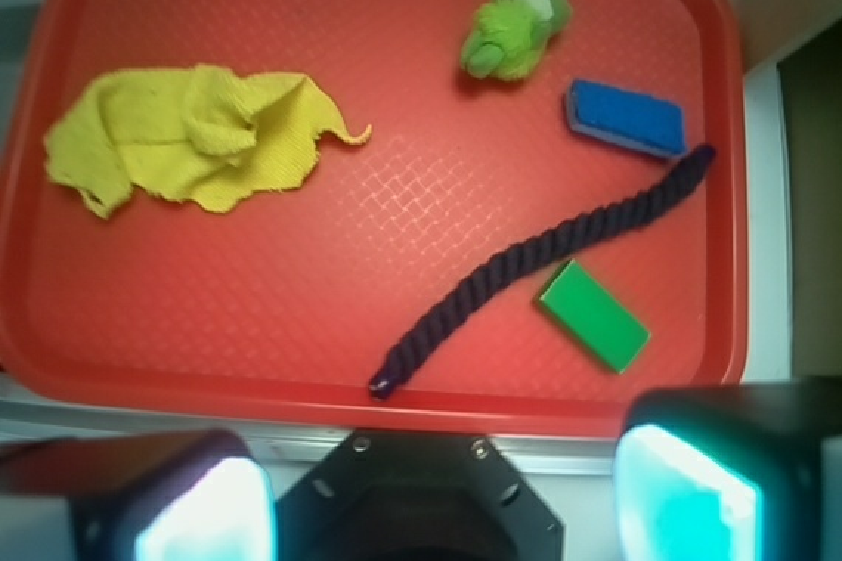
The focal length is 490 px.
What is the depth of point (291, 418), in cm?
24.0
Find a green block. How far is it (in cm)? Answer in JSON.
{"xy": [593, 318], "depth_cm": 26.4}
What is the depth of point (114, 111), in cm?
24.3
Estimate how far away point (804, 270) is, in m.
0.297
